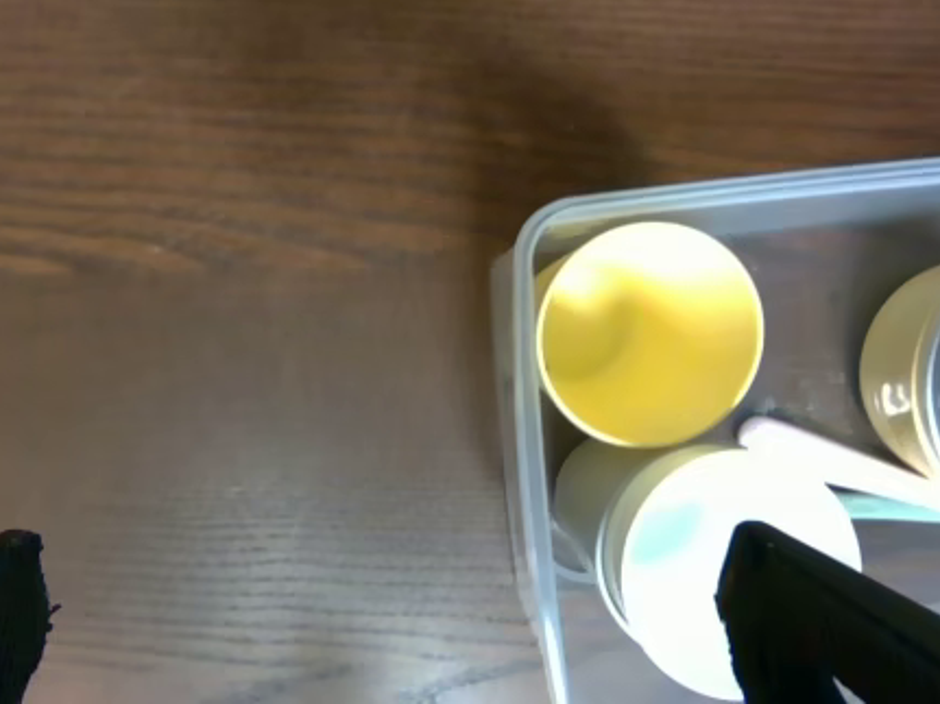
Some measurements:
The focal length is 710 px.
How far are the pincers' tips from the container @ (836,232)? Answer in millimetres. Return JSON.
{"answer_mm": 327}
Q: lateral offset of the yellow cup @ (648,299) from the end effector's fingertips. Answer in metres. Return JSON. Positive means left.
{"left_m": -0.116}
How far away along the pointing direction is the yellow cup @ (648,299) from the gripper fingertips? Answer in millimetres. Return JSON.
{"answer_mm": 195}
